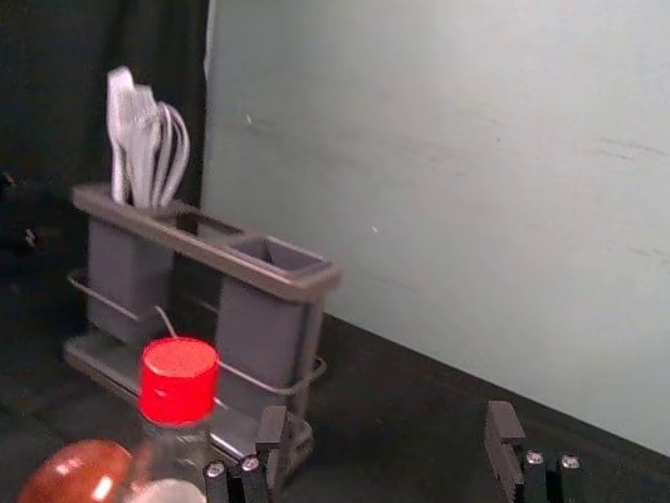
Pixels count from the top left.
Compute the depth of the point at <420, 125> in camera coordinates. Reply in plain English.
The depth is 831 mm.

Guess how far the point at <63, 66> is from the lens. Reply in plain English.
It's 866 mm away.

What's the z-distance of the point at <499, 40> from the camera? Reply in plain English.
Roughly 741 mm from the viewpoint.

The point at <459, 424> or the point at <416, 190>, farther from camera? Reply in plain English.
The farther one is the point at <416, 190>.

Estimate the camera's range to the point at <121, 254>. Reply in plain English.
About 404 mm.

